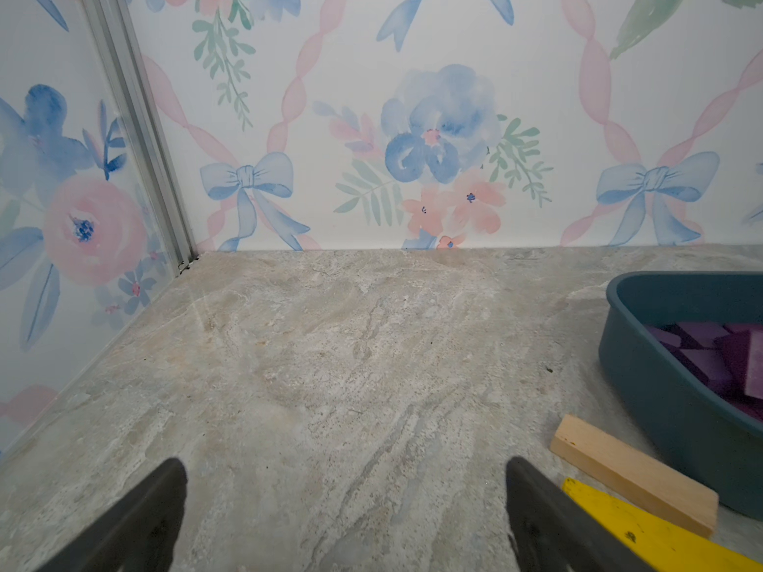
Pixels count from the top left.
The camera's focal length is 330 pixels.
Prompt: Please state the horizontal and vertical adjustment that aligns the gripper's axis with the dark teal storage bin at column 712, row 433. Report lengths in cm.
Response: 19 centimeters to the right, then 6 centimeters down

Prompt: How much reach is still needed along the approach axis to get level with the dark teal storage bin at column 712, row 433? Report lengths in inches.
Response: Around 2 inches

